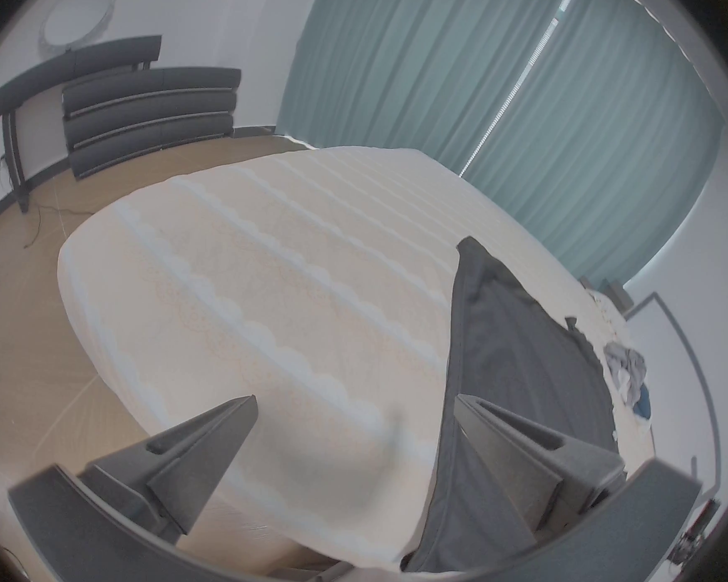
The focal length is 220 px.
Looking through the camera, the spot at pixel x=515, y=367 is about 22.3 centimetres away.
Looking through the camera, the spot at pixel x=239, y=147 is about 132.6 centimetres away.
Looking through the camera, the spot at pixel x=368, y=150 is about 59.9 centimetres away.
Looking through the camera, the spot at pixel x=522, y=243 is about 73.8 centimetres away.
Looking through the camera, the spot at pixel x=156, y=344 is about 10.0 centimetres away.
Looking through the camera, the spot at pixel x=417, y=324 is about 20.5 centimetres away.
